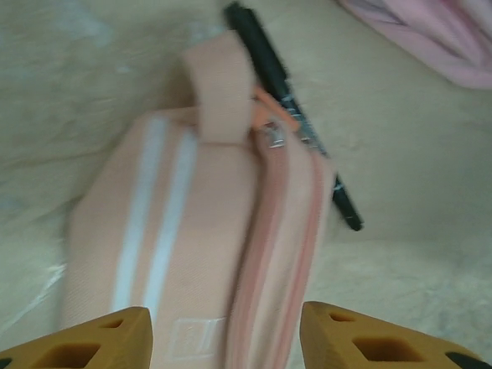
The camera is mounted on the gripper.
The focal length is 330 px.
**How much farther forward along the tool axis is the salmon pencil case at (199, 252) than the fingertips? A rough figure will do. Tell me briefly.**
Close to 7 cm.

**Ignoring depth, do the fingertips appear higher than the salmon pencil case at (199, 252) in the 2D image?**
Nope.

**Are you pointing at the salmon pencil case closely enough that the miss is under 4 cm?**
Yep

